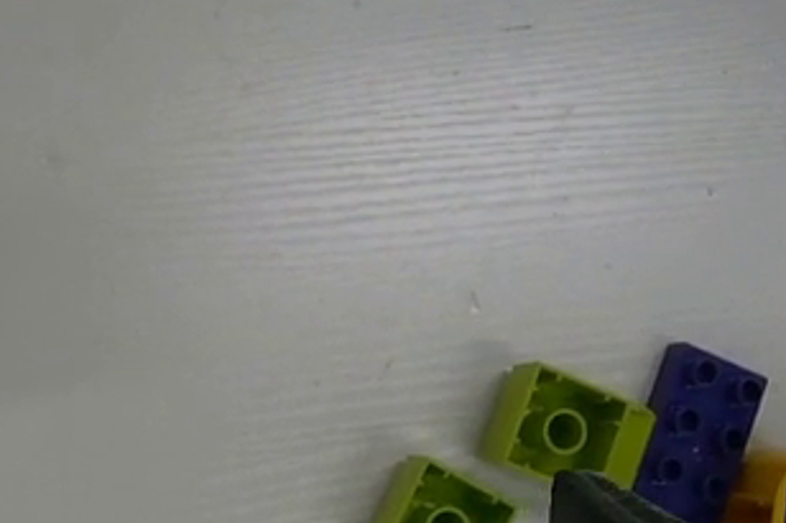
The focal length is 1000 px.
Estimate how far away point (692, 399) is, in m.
0.308
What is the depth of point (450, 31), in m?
0.310
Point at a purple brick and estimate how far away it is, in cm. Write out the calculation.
Location: (705, 396)
Edge pixels: (657, 424), (744, 453)
Size in the image = sqrt((744 - 657)**2 + (453 - 424)**2) = 92 px
Physical size ~ 3.0 cm
Depth = focal length * physical size / size in the image = 1000 * 3.0 / 92 = 32.6 cm
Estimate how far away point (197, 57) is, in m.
0.298
